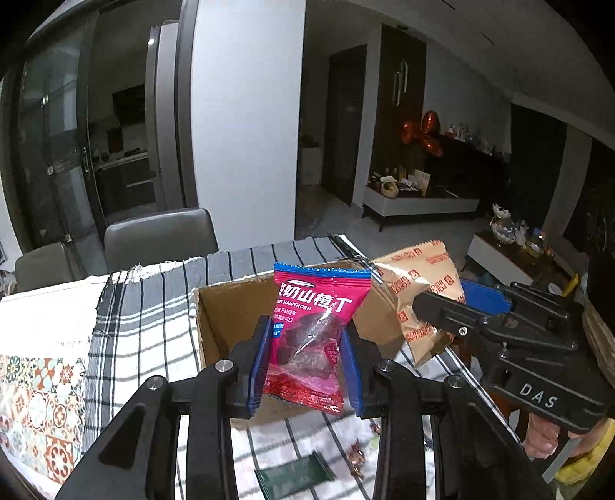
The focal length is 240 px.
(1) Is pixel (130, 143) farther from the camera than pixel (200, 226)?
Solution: Yes
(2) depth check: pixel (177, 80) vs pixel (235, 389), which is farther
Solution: pixel (177, 80)
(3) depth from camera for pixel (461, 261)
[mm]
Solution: 1969
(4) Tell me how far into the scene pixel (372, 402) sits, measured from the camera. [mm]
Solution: 66
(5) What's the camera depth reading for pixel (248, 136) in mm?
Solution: 1130
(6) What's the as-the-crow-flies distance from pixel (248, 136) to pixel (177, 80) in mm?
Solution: 535
